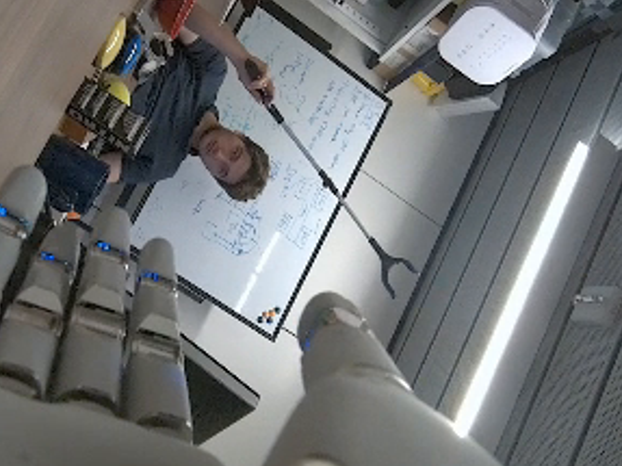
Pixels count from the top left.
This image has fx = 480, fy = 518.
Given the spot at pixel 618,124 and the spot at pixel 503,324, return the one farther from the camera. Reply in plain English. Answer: Looks like the spot at pixel 618,124.
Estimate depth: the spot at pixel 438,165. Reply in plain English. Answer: Around 2.93 meters.
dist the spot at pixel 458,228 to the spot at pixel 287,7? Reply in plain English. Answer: Looks like 1.36 meters.
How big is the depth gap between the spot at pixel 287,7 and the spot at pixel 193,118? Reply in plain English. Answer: 0.96 meters, approximately.
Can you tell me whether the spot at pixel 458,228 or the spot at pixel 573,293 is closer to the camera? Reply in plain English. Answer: The spot at pixel 573,293 is nearer.
